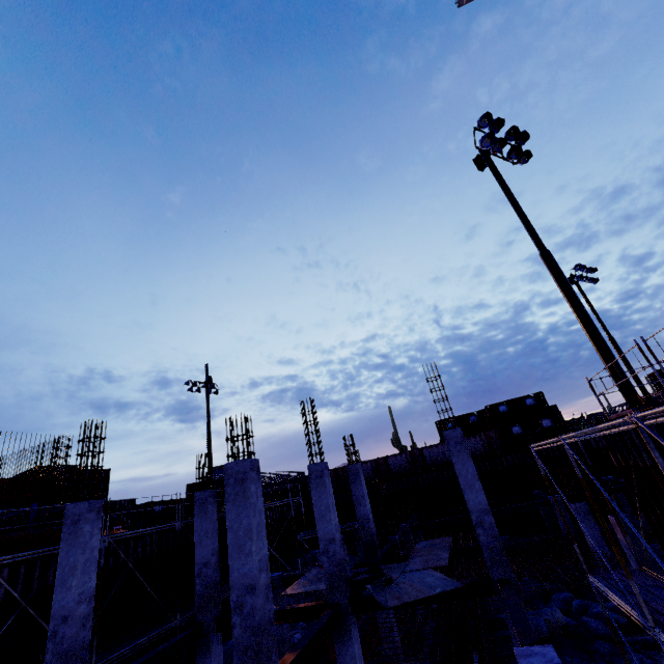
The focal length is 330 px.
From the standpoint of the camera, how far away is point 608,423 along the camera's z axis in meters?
5.89

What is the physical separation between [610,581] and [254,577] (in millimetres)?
10355

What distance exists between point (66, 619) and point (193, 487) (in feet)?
69.4

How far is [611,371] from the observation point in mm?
9789

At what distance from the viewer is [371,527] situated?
50.1 feet

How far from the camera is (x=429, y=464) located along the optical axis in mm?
35312

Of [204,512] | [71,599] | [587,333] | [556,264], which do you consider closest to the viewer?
[71,599]

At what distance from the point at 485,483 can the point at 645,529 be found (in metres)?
11.6

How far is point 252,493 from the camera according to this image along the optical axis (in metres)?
7.55

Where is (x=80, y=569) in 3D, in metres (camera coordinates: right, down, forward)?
(-6.28, 5.92, 8.29)

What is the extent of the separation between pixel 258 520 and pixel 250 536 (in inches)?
16.8

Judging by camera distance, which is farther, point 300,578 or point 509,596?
point 300,578

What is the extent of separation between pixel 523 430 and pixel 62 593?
120ft

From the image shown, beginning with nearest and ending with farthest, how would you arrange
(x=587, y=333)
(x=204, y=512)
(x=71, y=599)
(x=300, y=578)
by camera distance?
1. (x=71, y=599)
2. (x=587, y=333)
3. (x=204, y=512)
4. (x=300, y=578)

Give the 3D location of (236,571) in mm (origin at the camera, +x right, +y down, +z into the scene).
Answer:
(-1995, 4972, 6902)

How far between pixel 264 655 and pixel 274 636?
452 mm

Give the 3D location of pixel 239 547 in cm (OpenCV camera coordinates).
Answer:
(-197, 457, 705)

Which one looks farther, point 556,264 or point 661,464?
point 556,264

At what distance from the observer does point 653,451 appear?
16.0ft

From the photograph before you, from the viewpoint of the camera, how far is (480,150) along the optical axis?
14.1 m

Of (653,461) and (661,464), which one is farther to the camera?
(653,461)

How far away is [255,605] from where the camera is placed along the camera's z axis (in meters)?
6.55

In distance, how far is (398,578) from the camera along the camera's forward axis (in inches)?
450
